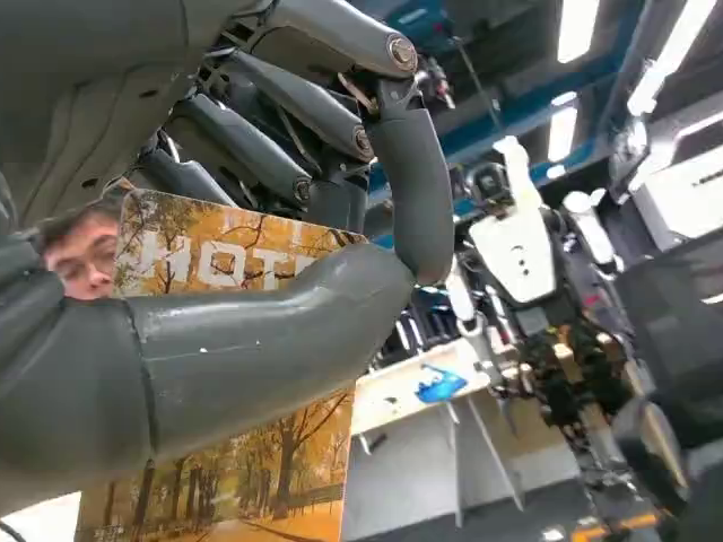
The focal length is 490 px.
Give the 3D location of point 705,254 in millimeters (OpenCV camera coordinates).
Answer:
(790, -38, 1091)

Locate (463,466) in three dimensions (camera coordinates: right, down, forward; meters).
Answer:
(0.514, 0.984, 2.425)

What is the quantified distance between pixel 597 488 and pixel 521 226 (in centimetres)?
99.3

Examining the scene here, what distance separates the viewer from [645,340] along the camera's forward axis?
110.6 centimetres

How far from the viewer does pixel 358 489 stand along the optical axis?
2604 millimetres

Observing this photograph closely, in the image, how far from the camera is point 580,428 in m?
1.724

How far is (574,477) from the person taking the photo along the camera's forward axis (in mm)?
2287

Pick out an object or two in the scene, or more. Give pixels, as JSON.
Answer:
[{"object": "card", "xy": [255, 474]}]

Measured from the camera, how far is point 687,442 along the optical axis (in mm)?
1101

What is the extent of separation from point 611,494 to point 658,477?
91.8cm

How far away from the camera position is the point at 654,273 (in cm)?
112.7

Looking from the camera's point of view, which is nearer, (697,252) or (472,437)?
(697,252)

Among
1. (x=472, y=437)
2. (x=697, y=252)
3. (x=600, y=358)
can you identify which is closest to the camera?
(x=697, y=252)

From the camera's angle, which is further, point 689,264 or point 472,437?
point 472,437

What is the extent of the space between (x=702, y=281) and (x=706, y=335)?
0.404 feet

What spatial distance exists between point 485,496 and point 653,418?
1.533 meters

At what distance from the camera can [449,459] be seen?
2432 mm

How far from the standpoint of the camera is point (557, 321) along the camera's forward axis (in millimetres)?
1694
